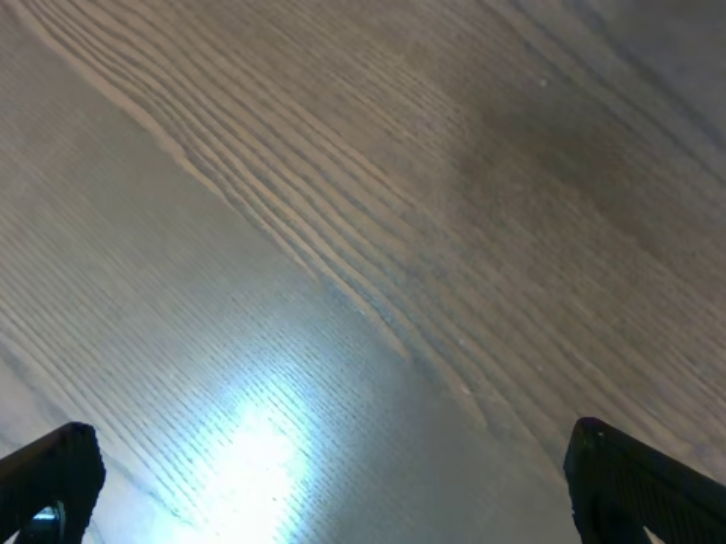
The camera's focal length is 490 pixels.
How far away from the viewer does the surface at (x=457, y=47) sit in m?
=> 0.316 metres
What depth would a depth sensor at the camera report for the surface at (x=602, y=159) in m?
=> 0.309 metres
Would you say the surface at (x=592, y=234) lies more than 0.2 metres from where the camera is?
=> Yes
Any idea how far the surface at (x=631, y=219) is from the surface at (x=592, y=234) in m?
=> 0.024 metres
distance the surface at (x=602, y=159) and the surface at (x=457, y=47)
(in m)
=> 0.113 metres
